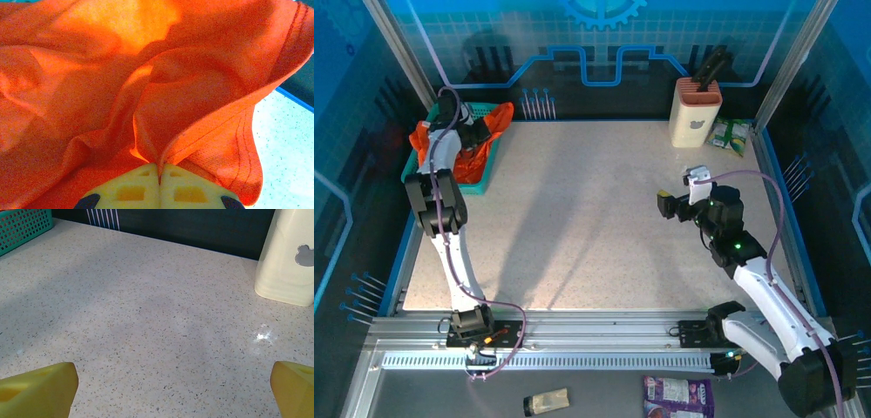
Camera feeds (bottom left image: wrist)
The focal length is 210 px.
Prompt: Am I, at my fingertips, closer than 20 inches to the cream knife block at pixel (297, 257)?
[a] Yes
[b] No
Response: a

